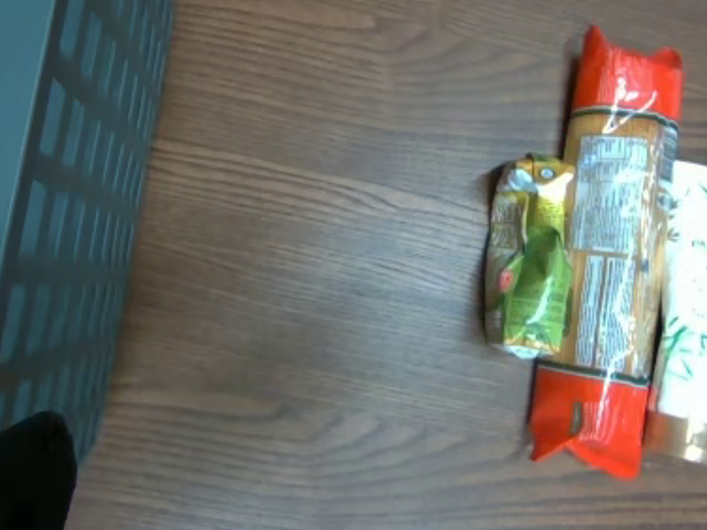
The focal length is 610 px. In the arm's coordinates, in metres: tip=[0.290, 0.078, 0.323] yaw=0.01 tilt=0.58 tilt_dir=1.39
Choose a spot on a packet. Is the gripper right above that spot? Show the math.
Packet: at (529, 273)
Where the gripper would land: (322, 331)
Offset right in the image ≈ 0.128 m
Offset up in the image ≈ 0.040 m
Image right, in the arm's axes = (cos(yaw), sin(yaw)) = (cos(0.01), sin(0.01)) = (1.000, 0.010)
Image up, in the arm's axes = (-sin(yaw), cos(yaw)) = (-0.010, 1.000)
Move = offset right × image right + offset up × image up = 0.128 × (1.000, 0.010) + 0.040 × (-0.010, 1.000) = (0.128, 0.041) m
Target = tip + move = (0.290, 0.078) + (0.128, 0.041) = (0.418, 0.119) m
Length of the move = √(0.128² + 0.041²) = 0.134 m
Lined up (within 0.02 m)? 0.134 ≥ 0.02, so no
